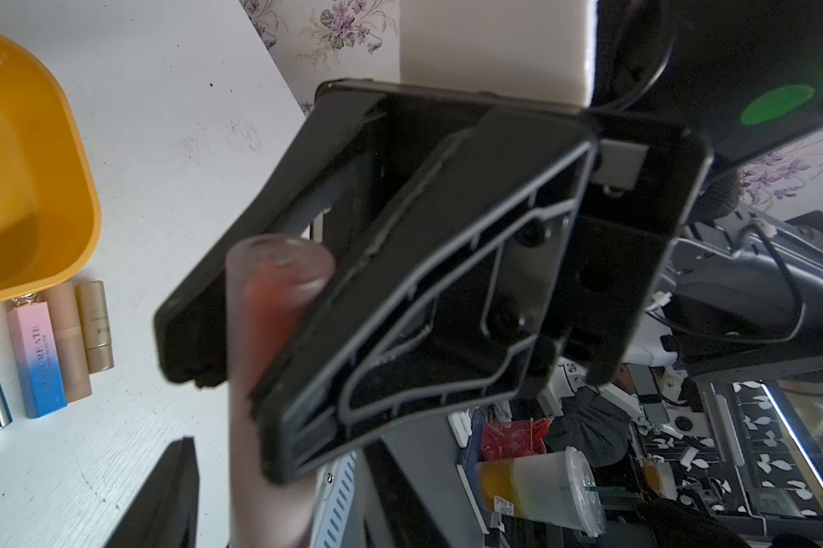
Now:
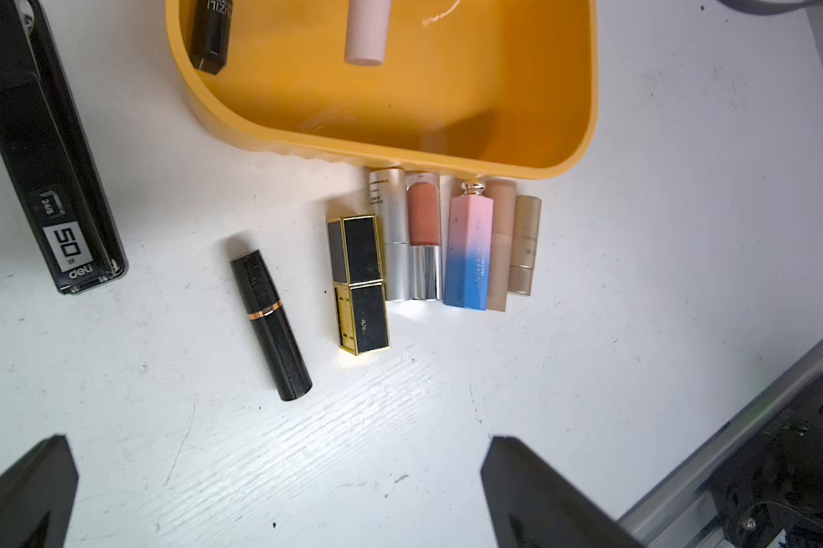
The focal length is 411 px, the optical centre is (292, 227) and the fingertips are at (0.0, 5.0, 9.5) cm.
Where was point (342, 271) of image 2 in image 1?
out of view
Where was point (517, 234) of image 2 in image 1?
[84, 320]
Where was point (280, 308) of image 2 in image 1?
out of view
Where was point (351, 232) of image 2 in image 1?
out of view
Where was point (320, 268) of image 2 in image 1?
out of view
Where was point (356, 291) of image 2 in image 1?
out of view
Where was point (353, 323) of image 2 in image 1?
out of view
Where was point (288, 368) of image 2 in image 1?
out of view
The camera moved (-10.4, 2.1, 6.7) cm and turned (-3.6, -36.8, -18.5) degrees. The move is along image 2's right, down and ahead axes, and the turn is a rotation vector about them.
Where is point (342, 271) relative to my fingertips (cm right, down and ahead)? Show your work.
Same point in image 1: out of view, so can't triangulate
Depth by eye ≈ 24.0 cm
Right of the camera ≈ 2.9 cm
Down from the camera ≈ 2.4 cm
From the fingertips = (right, down, depth) - fingertips = (2.9, 2.4, 24.0) - (0.0, 5.0, 9.5) = (2.9, -2.6, 14.5) cm
Would the fingertips close on that exact spot? no
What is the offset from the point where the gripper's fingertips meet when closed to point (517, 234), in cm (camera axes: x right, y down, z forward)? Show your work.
Same point in image 1: (84, 320)
Lens distortion: small
With the camera's turn undone = (84, 320) rotated by (3.6, 36.8, 18.5) degrees = (348, 262)
Disparity in x = 348 - 517 = -169 px
Pixels from centre = 348 - 292 = 56 px
Depth = (focal length * move right - pixels from centre * move ahead) / disparity = (411 * (-10.4) - 56 * 6.7) / (-169) = (-4274.4 - 375.2) / (-169) = -4649.6 / (-169) = 27.5 cm
Right of the camera = (x - centre x) * depth / focal length = (517 - 292) * 27.5 / 411 = 15.1 cm
Down from the camera = (y - centre y) * depth / focal length = (234 - 227) * 27.5 / 411 = 0.5 cm
From the fingertips = (right, down, depth) - fingertips = (15.1, 0.5, 27.5) - (0.0, 5.0, 9.5) = (15.1, -4.5, 18.0) cm
Would the fingertips close on that exact spot? no
